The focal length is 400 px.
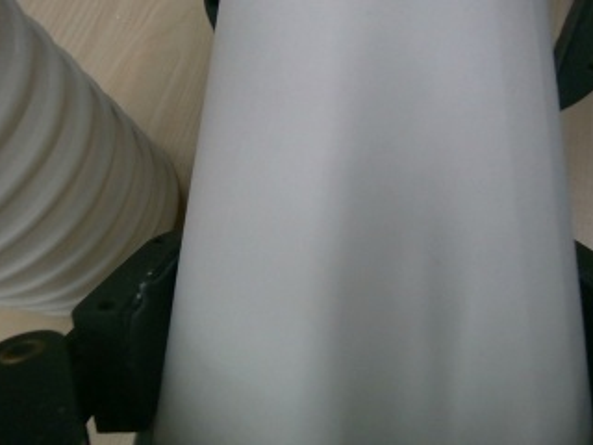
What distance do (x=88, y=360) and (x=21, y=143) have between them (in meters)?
0.068

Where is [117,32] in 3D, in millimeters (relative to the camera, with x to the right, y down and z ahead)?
(-99, -106, 227)

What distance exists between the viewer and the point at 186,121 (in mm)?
198

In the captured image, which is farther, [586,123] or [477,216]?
[586,123]

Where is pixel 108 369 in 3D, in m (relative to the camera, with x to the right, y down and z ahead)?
(-0.032, 0.025, 0.069)

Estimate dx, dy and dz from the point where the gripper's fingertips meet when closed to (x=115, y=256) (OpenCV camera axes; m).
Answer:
(-0.082, 0.005, 0.039)

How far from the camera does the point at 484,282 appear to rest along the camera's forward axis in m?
0.059

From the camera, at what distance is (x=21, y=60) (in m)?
0.104

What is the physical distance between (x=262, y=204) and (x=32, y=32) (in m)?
0.096

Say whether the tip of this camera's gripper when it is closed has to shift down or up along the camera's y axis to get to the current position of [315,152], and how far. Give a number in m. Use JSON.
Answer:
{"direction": "up", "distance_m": 0.018}

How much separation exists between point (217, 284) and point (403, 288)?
0.030m

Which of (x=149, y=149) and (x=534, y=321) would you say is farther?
(x=149, y=149)

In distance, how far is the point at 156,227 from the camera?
16.8 cm

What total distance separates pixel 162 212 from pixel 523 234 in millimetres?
143

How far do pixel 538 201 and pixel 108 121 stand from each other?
13.2cm

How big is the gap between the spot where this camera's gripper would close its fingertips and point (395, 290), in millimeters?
53

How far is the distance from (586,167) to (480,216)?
5.25 inches

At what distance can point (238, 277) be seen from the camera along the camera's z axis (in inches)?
2.55

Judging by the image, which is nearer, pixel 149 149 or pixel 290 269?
pixel 290 269

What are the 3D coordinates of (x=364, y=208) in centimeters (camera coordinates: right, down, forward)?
(1.0, -0.2, 6.1)

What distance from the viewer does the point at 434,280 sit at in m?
0.060

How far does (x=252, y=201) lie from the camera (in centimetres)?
6.5

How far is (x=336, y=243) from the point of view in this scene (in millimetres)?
61

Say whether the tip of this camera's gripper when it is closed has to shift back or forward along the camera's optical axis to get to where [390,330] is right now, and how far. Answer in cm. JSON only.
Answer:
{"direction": "back", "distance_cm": 5.4}

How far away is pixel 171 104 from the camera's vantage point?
0.664ft
